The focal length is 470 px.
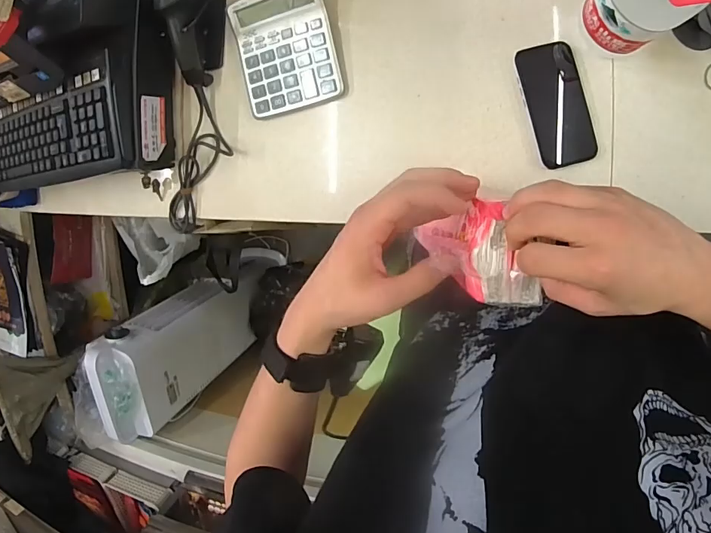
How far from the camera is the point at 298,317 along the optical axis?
344 millimetres

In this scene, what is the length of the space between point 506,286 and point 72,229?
1118 millimetres

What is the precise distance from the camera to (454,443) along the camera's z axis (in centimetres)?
26.9

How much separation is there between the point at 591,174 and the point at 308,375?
0.41 m

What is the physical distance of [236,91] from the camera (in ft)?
2.00

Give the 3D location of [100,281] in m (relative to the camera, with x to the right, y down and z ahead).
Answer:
(-0.706, 0.058, 1.144)

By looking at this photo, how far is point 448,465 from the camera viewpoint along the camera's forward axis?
0.838 feet

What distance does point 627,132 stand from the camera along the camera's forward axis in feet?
1.62

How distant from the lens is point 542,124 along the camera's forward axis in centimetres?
51.1

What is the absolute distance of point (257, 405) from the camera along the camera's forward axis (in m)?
0.37

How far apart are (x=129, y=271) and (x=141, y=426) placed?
0.46 meters

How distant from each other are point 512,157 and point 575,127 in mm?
89

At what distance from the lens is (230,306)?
128.2 cm

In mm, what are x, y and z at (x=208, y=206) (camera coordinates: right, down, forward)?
(-221, -84, 666)

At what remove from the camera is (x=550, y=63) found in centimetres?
48.9

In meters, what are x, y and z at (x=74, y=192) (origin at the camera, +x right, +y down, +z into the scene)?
(-0.561, -0.124, 0.788)

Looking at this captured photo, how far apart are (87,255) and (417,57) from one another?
1037 millimetres
